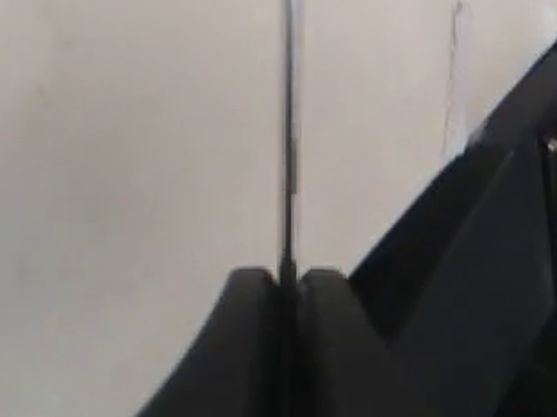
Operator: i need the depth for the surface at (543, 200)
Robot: 408 mm.
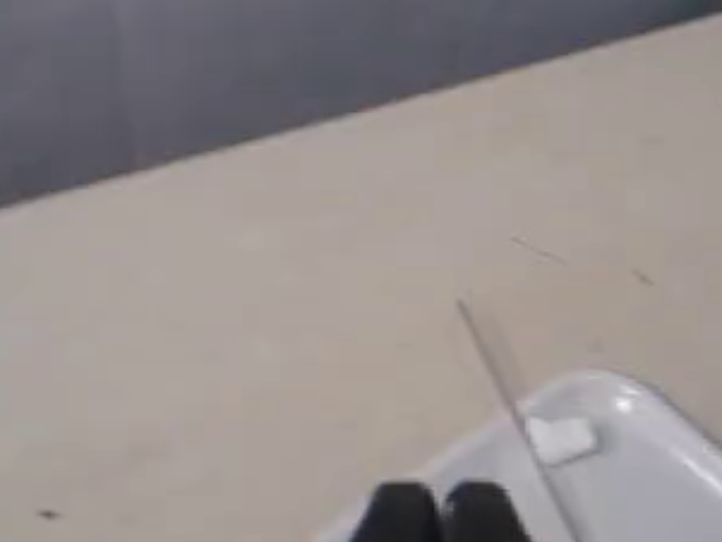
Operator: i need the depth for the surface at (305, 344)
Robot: 552 mm.
